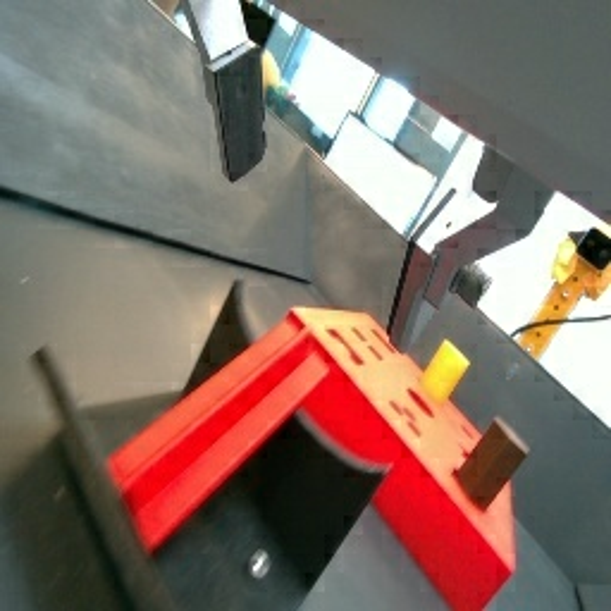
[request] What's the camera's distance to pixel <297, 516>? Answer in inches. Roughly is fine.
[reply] It's 8 in away.
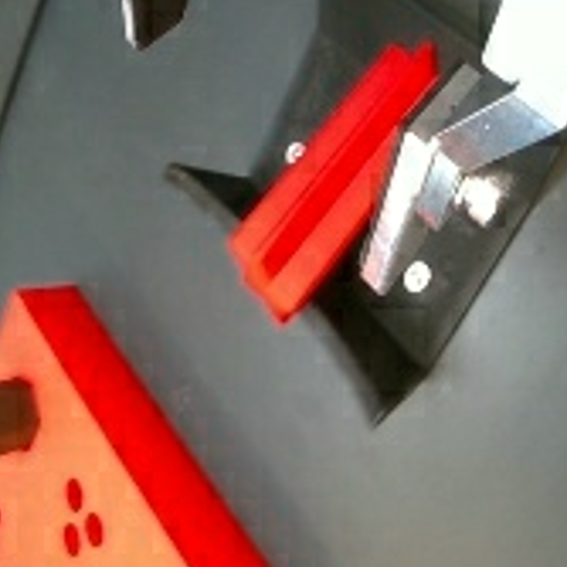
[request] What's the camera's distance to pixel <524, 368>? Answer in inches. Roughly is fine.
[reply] It's 10 in away.
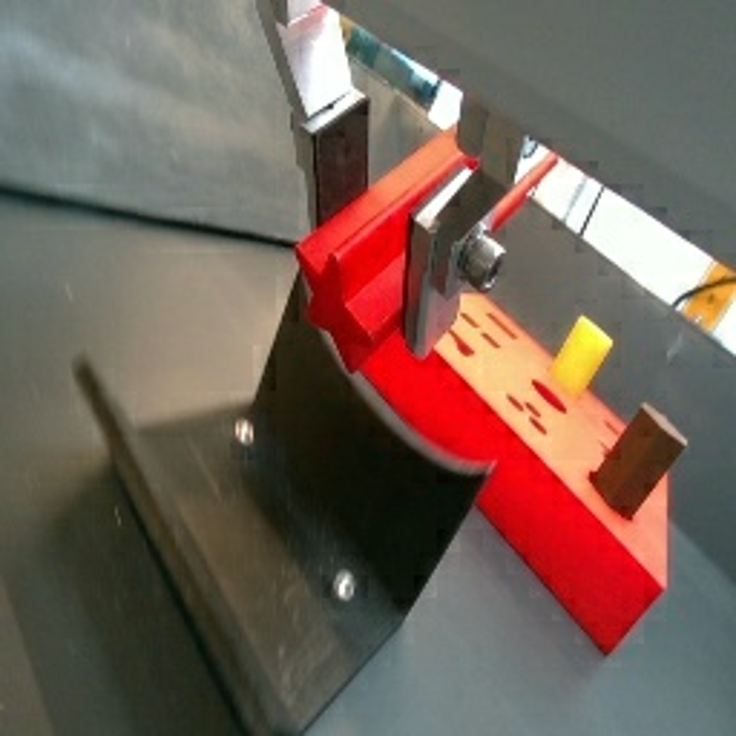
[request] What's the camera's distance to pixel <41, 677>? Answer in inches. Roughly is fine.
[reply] It's 5 in away.
